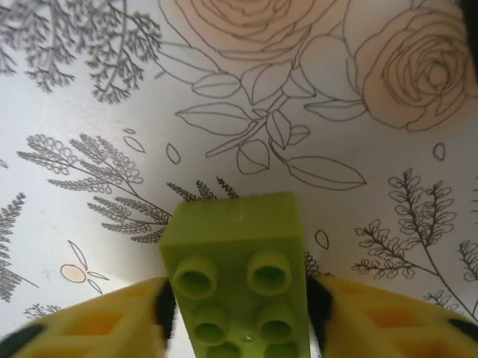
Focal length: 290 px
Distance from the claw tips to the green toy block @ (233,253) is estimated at 3 centimetres.
